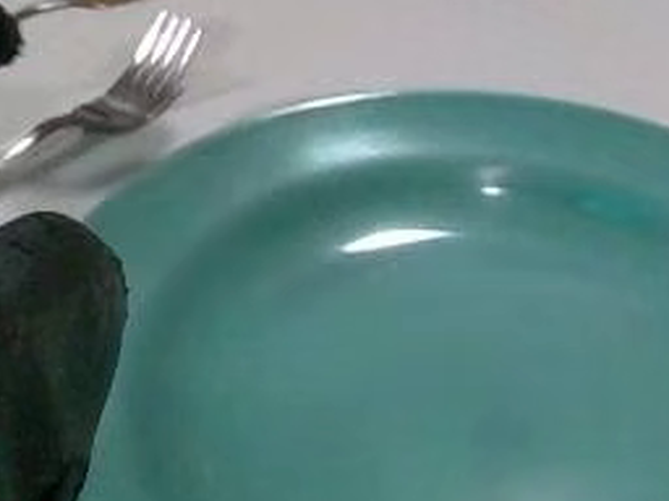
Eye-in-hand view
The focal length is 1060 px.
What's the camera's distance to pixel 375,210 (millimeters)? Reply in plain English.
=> Pixel 375,210 sits about 311 millimetres away.
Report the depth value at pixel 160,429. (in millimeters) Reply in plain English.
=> Close to 247 millimetres.
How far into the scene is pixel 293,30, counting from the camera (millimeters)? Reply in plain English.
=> It's roughly 445 millimetres from the lens.
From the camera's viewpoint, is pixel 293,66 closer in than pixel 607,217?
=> no
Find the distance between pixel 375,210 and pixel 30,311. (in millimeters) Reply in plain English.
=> I get 232 millimetres.
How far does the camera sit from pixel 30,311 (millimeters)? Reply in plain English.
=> Roughly 82 millimetres from the viewpoint.
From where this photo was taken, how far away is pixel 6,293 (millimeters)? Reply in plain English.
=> Approximately 81 millimetres.
